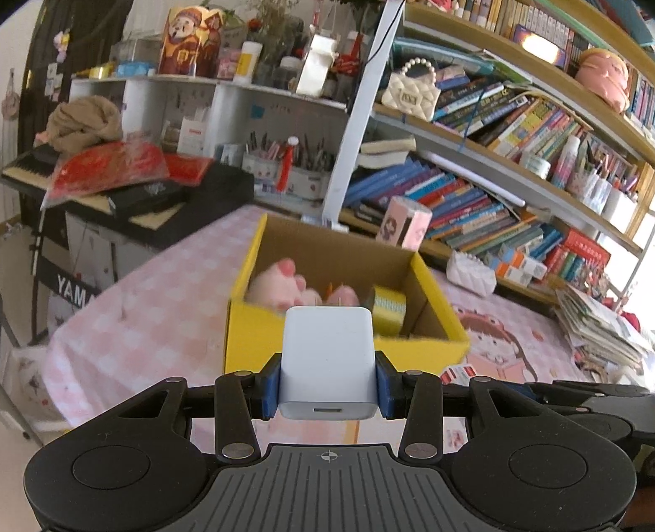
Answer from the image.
Comparing how far the white charger block at (x=328, y=363) and point (x=491, y=348) are from the camera, the farther is point (x=491, y=348).
The photo places point (x=263, y=229) at a depth of 40.5 cm.
The depth of point (x=78, y=268) is 104.5 cm.
Seen from the camera, point (x=182, y=211) lies at a depth of 58.0 cm.
Seen from the camera, point (x=298, y=410) lies at a depth of 11.5 cm.
Measured from the camera, the closer of point (x=302, y=330) and point (x=585, y=187) is point (x=302, y=330).
The straight-line distance between point (x=302, y=330) and the white charger block at (x=328, y=363) is 1.9 cm.
